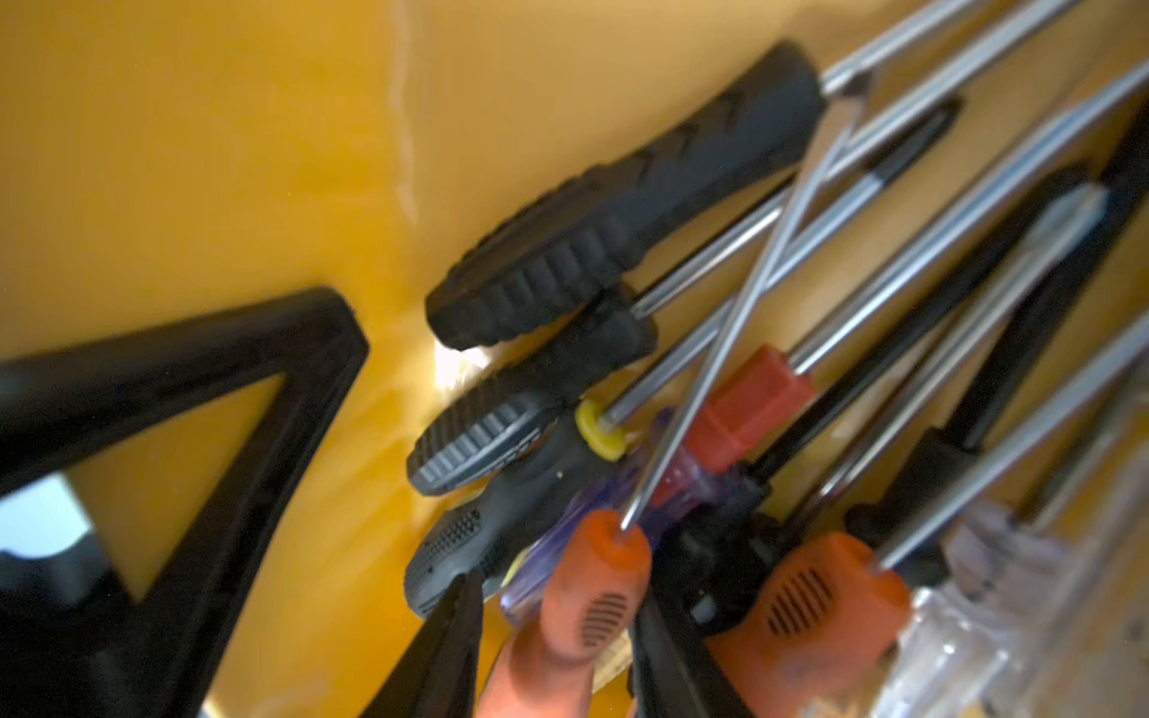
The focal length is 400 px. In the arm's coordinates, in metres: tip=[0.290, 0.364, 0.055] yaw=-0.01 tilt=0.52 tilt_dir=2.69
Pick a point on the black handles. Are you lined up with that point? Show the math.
Black handles: pixel (621, 206)
Where the gripper would land: (561, 593)
Error right in the image: about 0.012 m
Error up in the image: about 0.080 m
Image right, in the arm's axes = (cos(yaw), sin(yaw)) = (cos(-0.01), sin(-0.01)) = (1.000, -0.010)
Image up, in the arm's axes = (-sin(yaw), cos(yaw)) = (0.010, 1.000)
Move = error right * image right + error up * image up = 0.012 * (1.000, -0.010) + 0.080 * (0.010, 1.000) = (0.013, 0.080) m
Target = tip + move = (0.290, 0.364) + (0.013, 0.080) = (0.303, 0.444) m
Distance to move = sqrt(0.013^2 + 0.080^2) = 0.081 m
Lined up (within 0.02 m)? 0.081 >= 0.02, so no
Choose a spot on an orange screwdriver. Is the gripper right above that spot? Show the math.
Orange screwdriver: pixel (590, 597)
Where the gripper would land: (561, 593)
Error right in the image: about 0.012 m
Error up in the image: about 0.013 m
Image right, in the arm's axes = (cos(yaw), sin(yaw)) = (cos(-0.01), sin(-0.01)) = (1.000, -0.010)
Image up, in the arm's axes = (-sin(yaw), cos(yaw)) = (0.010, 1.000)
Move = error right * image right + error up * image up = 0.012 * (1.000, -0.010) + 0.013 * (0.010, 1.000) = (0.012, 0.013) m
Target = tip + move = (0.290, 0.364) + (0.012, 0.013) = (0.302, 0.377) m
Distance to move = sqrt(0.012^2 + 0.013^2) = 0.018 m
Lined up (within 0.02 m)? 0.018 < 0.02, so yes
